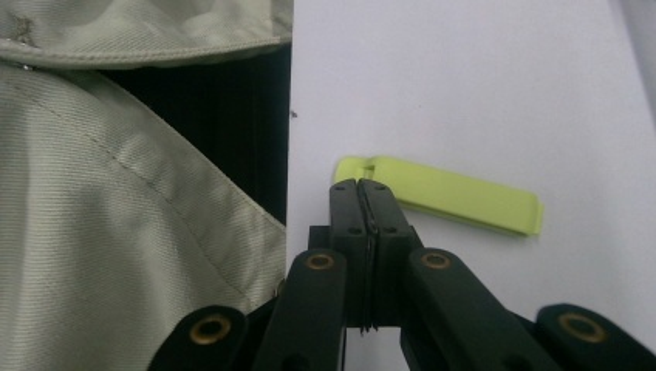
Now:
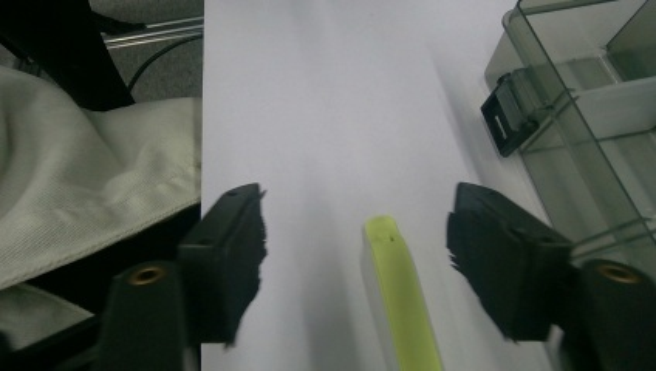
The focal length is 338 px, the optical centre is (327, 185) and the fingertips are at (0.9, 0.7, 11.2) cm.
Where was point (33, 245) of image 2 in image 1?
[126, 43]
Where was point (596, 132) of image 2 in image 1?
out of view
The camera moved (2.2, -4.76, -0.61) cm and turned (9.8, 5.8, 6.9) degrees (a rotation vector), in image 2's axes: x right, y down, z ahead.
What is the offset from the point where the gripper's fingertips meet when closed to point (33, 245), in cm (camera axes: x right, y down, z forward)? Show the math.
Same point in image 1: (126, 43)
Lens distortion: small
With the camera's turn undone = (126, 43) rotated by (-9.8, -5.8, -6.9) degrees = (76, 127)
Disparity in y = 127 - 245 = -118 px
Pixels from centre = 127 - 185 = -58 px
Depth = (focal length * move down - pixels from centre * move ahead) / disparity = (338 * (-4.76) - (-58) * (-0.61)) / (-118) = (-1608.88 - 35.38) / (-118) = -1644.26 / (-118) = 13.9 cm
Right of the camera = (x - centre x) * depth / focal length = (33 - 327) * 13.9 / 338 = -12.1 cm
Down from the camera = (y - centre y) * depth / focal length = (245 - 185) * 13.9 / 338 = 2.5 cm
Offset = (right, down, depth) - fingertips = (-12.1, 2.5, 13.9) - (0.9, 0.7, 11.2) = (-13.0, 1.8, 2.7) cm
Is that point where the fingertips would close? no
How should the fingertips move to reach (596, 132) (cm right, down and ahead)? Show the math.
Same point in image 1: out of view, so can't triangulate
Depth: about 14.6 cm
Right of the camera: about 11.8 cm
Down from the camera: about -2.3 cm
Offset = (right, down, depth) - fingertips = (11.8, -2.3, 14.6) - (0.9, 0.7, 11.2) = (10.9, -3.0, 3.4) cm
Is that point where the fingertips would close? no
